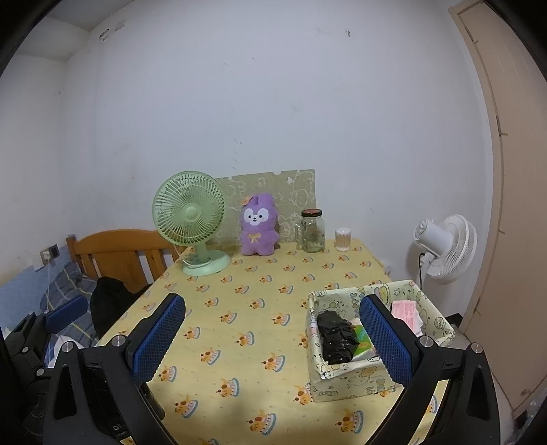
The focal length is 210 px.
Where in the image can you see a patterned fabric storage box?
(345, 375)

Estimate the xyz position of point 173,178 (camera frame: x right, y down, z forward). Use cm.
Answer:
(-26.3, -15.3, 50.5)

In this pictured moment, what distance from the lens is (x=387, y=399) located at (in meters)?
0.197

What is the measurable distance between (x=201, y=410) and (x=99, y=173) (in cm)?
113.8

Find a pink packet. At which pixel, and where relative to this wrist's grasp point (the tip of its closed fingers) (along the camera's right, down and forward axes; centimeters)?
[407, 313], offset (19.7, 7.7, 11.8)

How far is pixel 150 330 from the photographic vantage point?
74 millimetres

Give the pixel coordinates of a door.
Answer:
(513, 171)

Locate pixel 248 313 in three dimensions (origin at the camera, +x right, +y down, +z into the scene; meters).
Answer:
(-0.051, 0.172, 0.447)

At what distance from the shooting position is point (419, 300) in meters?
0.274

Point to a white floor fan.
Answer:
(444, 246)

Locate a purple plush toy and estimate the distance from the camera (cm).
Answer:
(258, 226), 72.5 cm

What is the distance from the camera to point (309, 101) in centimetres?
66.7

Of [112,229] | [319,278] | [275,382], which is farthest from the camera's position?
[112,229]

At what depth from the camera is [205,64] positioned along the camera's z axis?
2.044 feet

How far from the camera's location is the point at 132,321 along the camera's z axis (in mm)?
411

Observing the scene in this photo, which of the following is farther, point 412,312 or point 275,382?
point 275,382

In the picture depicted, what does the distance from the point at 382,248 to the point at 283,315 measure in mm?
617

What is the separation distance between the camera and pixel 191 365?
0.304 metres

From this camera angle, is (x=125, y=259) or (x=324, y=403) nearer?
(x=324, y=403)

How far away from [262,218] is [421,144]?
29.61 inches

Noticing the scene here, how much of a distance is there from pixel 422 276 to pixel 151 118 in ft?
4.337

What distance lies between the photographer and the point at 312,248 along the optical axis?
2.373ft
